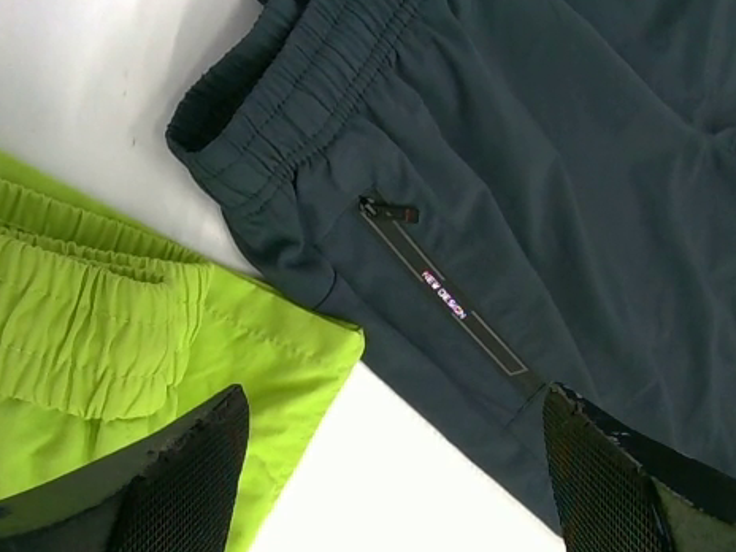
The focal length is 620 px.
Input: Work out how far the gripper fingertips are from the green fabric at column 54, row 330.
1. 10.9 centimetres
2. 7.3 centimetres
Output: 1.
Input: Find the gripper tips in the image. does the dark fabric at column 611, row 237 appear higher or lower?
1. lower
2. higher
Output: 2.
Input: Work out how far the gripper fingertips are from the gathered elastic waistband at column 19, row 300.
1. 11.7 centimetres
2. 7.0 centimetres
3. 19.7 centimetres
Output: 1.
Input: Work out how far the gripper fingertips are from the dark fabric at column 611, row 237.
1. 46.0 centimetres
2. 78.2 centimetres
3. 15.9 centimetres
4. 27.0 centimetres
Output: 4.
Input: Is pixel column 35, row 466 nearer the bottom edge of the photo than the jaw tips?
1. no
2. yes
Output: 2.
